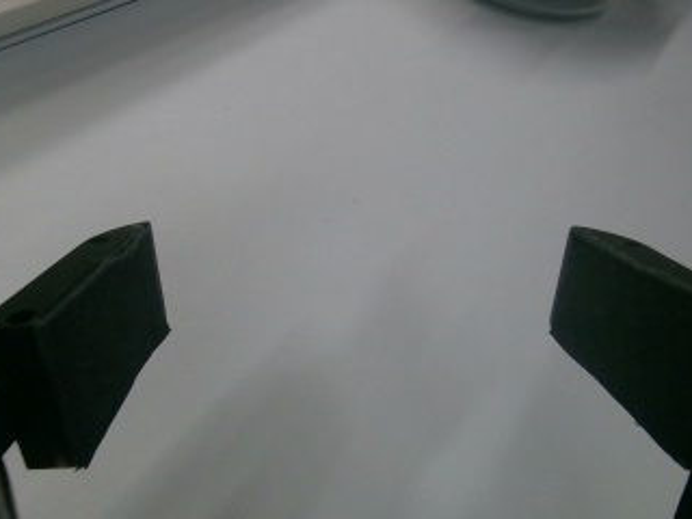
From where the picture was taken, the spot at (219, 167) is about 19 centimeters away.
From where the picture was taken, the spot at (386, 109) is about 22 centimeters away.
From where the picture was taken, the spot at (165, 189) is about 18 centimeters away.
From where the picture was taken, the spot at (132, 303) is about 9 centimeters away.
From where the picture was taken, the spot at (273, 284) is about 16 centimeters away.
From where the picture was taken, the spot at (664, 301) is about 8 centimeters away.
